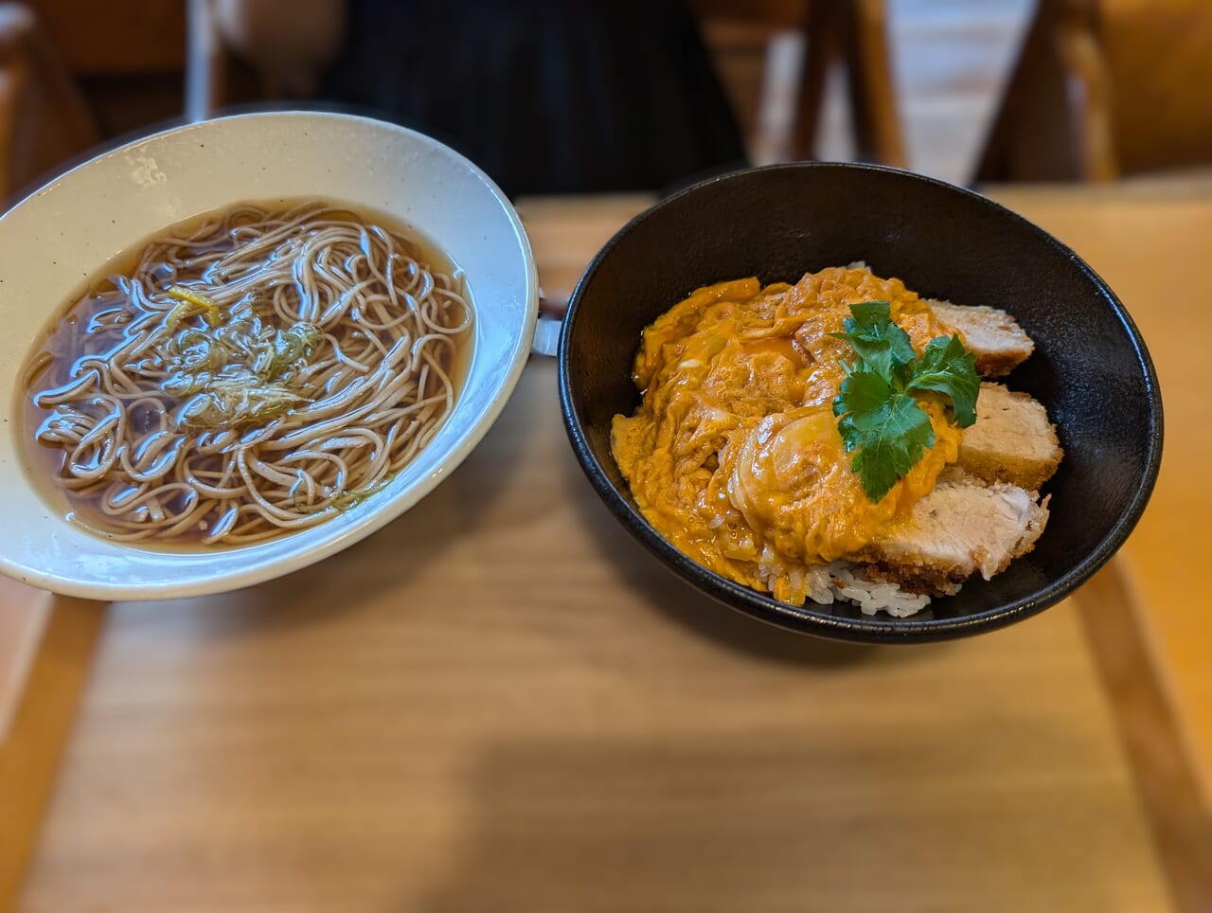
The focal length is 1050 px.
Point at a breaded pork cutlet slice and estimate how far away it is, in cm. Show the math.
Pixel: (956, 535)
Edge pixels: (866, 571), (1046, 498)
Span in the image = √((1046 − 866)² + (571 − 498)²) = 194 px
Physical span ≈ 5.4 cm
Distance from the camera = focal length × physical span / span in the image = 1050 × 5.4 / 194 = 29.2 cm
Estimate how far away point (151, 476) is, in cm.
32.2
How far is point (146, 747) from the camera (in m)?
0.313
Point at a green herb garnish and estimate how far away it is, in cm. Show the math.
Pixel: (891, 398)
Edge pixels: (879, 500), (888, 306)
Span in the image = √((888 − 879)² + (500 − 306)²) = 194 px
Physical span ≈ 5.3 cm
Distance from the camera = focal length × physical span / span in the image = 1050 × 5.3 / 194 = 28.7 cm
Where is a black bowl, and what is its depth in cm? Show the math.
Pixel: (929, 264)
Edge pixels: (594, 259), (1156, 454)
Span in the image = √((1156 − 594)² + (454 − 259)²) = 595 px
Physical span ≈ 18.0 cm
Distance from the camera = focal length × physical span / span in the image = 1050 × 18.0 / 595 = 31.8 cm
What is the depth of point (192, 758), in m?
0.310
